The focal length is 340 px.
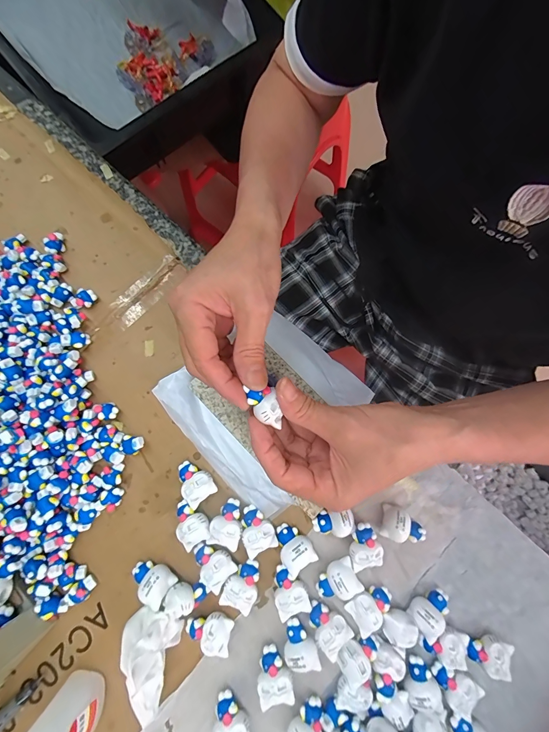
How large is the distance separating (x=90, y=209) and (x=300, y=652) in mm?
423

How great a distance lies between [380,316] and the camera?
436mm

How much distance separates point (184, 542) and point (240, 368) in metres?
0.152

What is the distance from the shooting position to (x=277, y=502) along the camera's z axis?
27.8cm

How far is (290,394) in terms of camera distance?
0.215m

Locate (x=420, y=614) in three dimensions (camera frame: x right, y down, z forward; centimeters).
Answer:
(11.2, 19.0, 26.1)

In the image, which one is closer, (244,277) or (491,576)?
(244,277)

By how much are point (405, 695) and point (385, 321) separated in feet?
1.163

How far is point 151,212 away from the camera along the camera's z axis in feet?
1.112

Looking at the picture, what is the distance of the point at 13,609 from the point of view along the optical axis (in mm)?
259

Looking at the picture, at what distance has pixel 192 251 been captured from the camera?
1.088 feet

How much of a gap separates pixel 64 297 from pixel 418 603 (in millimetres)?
396

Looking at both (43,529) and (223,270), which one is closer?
(223,270)

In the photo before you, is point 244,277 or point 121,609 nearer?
point 244,277

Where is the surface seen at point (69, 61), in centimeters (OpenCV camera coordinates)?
(-29.5, -44.1, 47.9)

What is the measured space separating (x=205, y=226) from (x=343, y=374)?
0.907 metres

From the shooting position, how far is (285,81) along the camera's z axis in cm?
28.7

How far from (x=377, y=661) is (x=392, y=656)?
14mm

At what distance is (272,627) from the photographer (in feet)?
0.887

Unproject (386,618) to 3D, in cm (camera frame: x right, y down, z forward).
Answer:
(8.5, 19.0, 25.8)

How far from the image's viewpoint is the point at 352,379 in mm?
301
